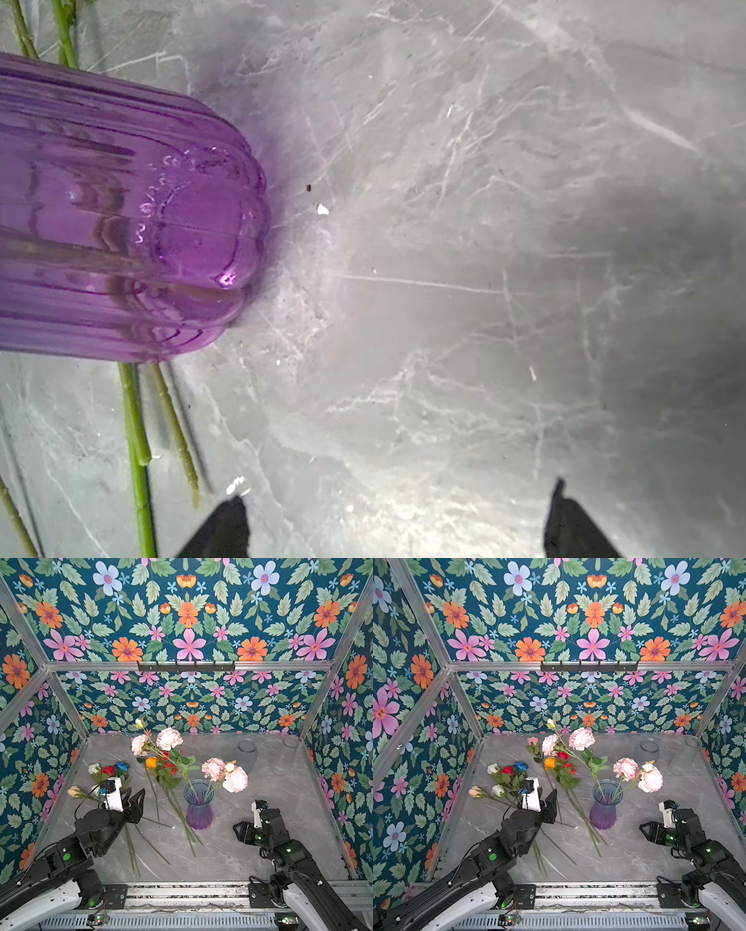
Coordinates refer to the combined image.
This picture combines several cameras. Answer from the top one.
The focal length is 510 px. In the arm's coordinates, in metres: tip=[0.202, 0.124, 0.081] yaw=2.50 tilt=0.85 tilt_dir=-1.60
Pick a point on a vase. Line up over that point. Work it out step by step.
Vase: at (28, 207)
Spot straight below the gripper: (514, 454)
Offset right in the image ≈ -0.118 m
Offset up in the image ≈ 0.070 m
Image right, in the arm's axes = (cos(yaw), sin(yaw)) = (cos(2.50), sin(2.50)) = (-0.801, 0.598)
Image up, in the arm's axes = (-sin(yaw), cos(yaw)) = (-0.598, -0.801)
Move = offset right × image right + offset up × image up = -0.118 × (-0.801, 0.598) + 0.070 × (-0.598, -0.801) = (0.053, -0.127) m
Target = tip + move = (0.202, 0.124) + (0.053, -0.127) = (0.255, -0.003) m
Length of the move = √(0.053² + (-0.127)²) = 0.138 m
Already lined up (within 0.02 m)? 0.138 ≥ 0.02, so no
